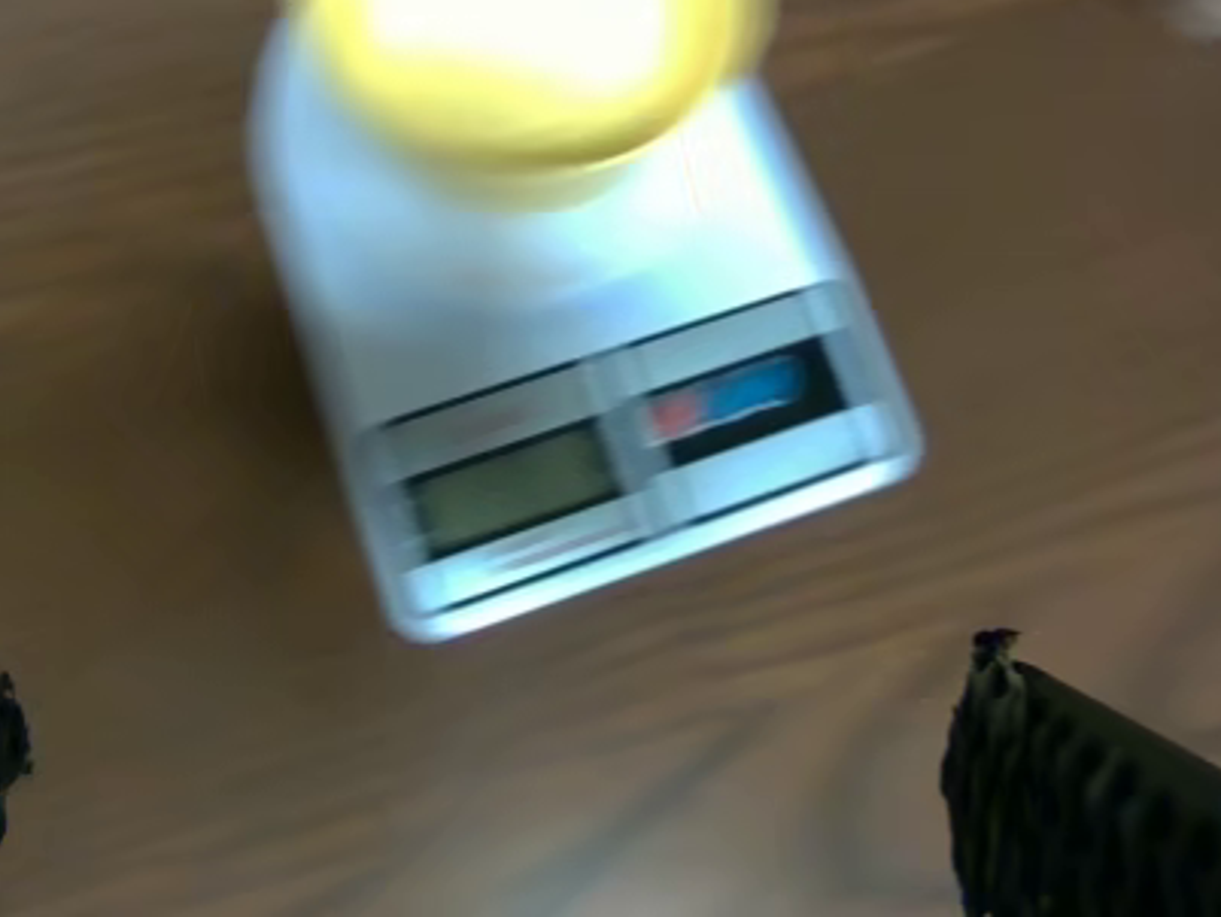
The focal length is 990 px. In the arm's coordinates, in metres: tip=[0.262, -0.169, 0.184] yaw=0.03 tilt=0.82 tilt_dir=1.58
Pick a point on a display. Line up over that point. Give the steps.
Display: pixel (533, 481)
Spot straight below the gripper: (471, 738)
Error right in the picture ~ 0.016 m
Error up in the picture ~ 0.068 m
Picture right, in the arm's axes = (cos(yaw), sin(yaw)) = (cos(0.03), sin(0.03)) = (1.000, 0.030)
Picture up, in the arm's axes = (-sin(yaw), cos(yaw)) = (-0.030, 1.000)
Move = error right * picture right + error up * picture up = 0.016 * (1.000, 0.030) + 0.068 * (-0.030, 1.000) = (0.014, 0.068) m
New position = tip + move = (0.262, -0.169) + (0.014, 0.068) = (0.276, -0.101) m
Distance to move = sqrt(0.014**2 + 0.068**2) = 0.069 m
Lined up to begin with (within 0.02 m)? 0.069 >= 0.02, so no
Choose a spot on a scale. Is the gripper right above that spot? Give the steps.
Scale: pixel (593, 417)
Spot straight below the gripper: (471, 738)
Error right in the picture ~ 0.034 m
Error up in the picture ~ 0.086 m
Picture right, in the arm's axes = (cos(yaw), sin(yaw)) = (cos(0.03), sin(0.03)) = (1.000, 0.030)
Picture up, in the arm's axes = (-sin(yaw), cos(yaw)) = (-0.030, 1.000)
Move = error right * picture right + error up * picture up = 0.034 * (1.000, 0.030) + 0.086 * (-0.030, 1.000) = (0.031, 0.087) m
New position = tip + move = (0.262, -0.169) + (0.031, 0.087) = (0.293, -0.082) m
Distance to move = sqrt(0.031**2 + 0.087**2) = 0.092 m
Lined up (within 0.02 m)? 0.092 >= 0.02, so no
